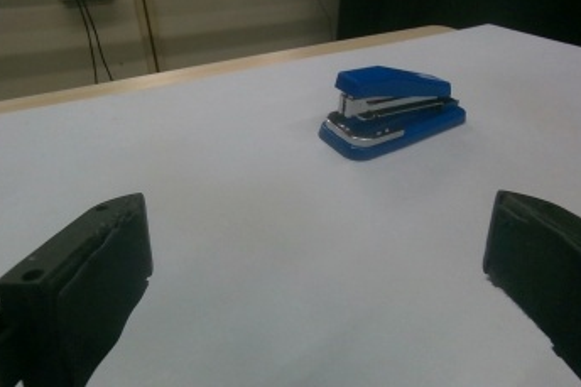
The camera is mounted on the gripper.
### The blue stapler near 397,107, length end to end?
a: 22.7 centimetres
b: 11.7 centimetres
b

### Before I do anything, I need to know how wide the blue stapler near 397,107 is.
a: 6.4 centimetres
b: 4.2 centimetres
a

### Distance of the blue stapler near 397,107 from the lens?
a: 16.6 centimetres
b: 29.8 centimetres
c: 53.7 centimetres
b

